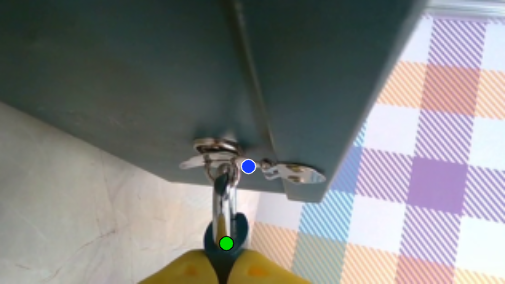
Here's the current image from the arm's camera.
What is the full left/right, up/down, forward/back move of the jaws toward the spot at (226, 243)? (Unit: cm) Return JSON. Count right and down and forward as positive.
{"right_cm": 0.1, "down_cm": -1.1, "forward_cm": 0.0}
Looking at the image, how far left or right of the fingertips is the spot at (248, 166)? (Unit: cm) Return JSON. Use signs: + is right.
{"right_cm": 0.8}
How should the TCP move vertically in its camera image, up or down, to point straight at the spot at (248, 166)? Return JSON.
{"answer": "up"}
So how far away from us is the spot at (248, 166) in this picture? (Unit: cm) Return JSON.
{"answer_cm": 10.4}
